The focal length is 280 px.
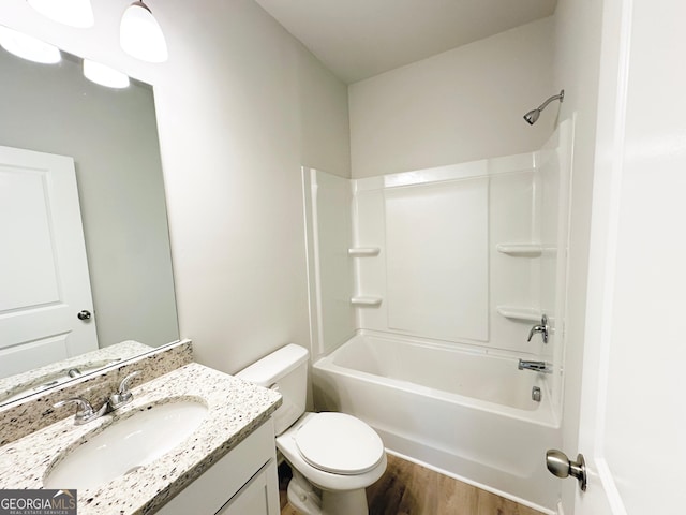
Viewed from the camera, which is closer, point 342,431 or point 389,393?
point 342,431

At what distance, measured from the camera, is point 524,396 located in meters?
1.82

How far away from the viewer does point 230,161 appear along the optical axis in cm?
141

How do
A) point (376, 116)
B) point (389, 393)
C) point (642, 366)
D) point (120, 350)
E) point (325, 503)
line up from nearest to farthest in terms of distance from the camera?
point (642, 366)
point (120, 350)
point (325, 503)
point (389, 393)
point (376, 116)

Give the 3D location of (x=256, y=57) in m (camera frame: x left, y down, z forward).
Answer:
(0.48, -1.12, 1.55)

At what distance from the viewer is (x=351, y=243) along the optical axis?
8.14 ft

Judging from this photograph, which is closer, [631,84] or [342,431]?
[631,84]

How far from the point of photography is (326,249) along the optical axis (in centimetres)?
210

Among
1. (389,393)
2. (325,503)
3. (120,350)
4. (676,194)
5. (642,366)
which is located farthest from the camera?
(389,393)

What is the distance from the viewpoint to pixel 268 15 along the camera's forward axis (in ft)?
5.25

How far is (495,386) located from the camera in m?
1.97

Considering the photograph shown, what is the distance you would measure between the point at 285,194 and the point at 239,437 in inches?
52.1

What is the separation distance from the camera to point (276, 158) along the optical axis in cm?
168

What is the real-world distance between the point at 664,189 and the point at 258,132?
1639 mm

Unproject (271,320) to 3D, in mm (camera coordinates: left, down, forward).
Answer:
(429, 377, 1659)

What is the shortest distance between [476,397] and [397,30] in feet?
8.41

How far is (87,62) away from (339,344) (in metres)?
2.07

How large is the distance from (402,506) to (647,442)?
62.4 inches

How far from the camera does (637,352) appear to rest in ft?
1.16

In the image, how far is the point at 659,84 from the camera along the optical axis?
32 cm

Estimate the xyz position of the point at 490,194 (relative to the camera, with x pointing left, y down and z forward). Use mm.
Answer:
(-1038, -442, 1942)

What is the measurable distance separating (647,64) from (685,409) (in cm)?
39

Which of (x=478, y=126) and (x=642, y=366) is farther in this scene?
(x=478, y=126)
